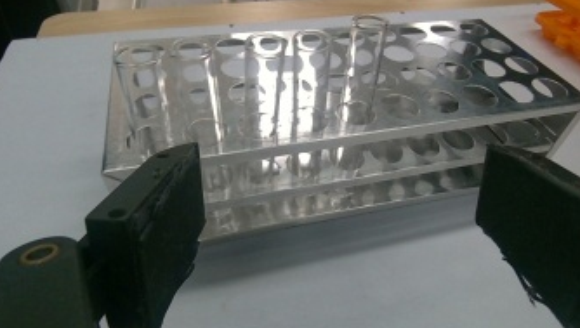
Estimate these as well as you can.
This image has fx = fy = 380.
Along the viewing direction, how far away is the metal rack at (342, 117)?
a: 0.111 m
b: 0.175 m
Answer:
b
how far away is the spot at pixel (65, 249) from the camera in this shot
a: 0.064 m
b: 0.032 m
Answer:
a
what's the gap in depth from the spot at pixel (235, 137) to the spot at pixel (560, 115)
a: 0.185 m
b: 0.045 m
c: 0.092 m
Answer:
b
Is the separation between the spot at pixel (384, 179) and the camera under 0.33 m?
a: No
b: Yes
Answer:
b
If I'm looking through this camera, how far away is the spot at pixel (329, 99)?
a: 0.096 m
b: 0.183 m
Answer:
b
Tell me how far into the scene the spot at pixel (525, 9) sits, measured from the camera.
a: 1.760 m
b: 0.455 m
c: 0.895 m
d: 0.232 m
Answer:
b
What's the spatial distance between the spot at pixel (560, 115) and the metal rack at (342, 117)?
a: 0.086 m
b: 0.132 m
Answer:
b
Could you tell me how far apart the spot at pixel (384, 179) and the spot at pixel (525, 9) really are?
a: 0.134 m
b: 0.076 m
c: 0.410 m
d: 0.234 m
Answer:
c
